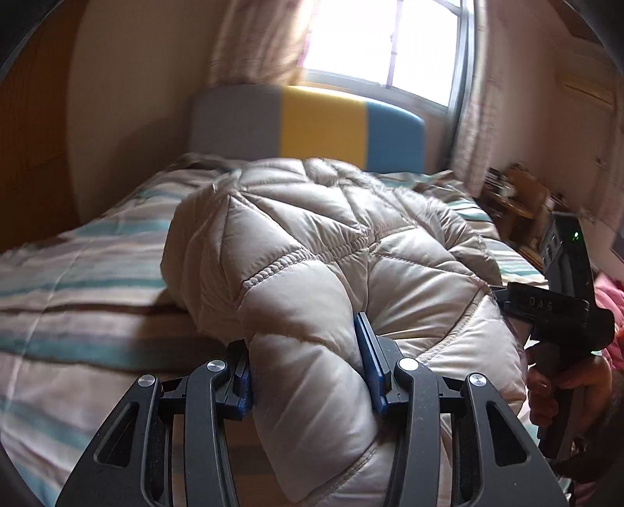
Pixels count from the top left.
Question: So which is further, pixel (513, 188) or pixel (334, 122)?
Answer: Pixel (513, 188) sits farther back.

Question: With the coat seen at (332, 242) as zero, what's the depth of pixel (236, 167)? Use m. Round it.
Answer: That's about 0.65 meters.

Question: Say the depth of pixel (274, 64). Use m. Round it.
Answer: It's about 0.80 meters away.

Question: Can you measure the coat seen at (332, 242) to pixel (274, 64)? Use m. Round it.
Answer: Looks like 1.11 meters.

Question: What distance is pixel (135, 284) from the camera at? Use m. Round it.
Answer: The depth is 0.25 meters.

